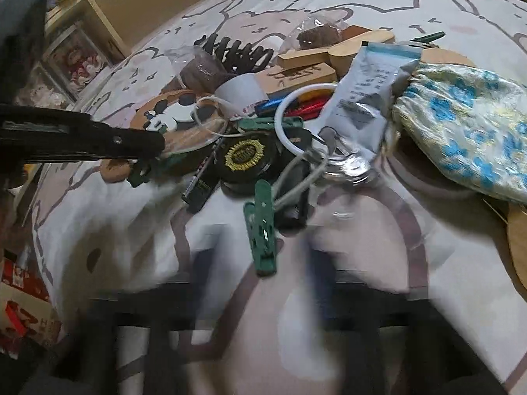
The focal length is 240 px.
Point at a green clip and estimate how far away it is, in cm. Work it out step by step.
Position in the image: (260, 212)
Edges: (255, 184), (265, 275)
Apparent span = √((265 − 255)² + (275 − 184)²) = 92 px
True span ≈ 5.5 cm
Depth = focal length × true span ÷ apparent span = 240 × 5.5 ÷ 92 = 14.3 cm
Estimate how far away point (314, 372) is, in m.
0.085
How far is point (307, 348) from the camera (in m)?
0.095
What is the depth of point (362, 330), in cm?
5.7
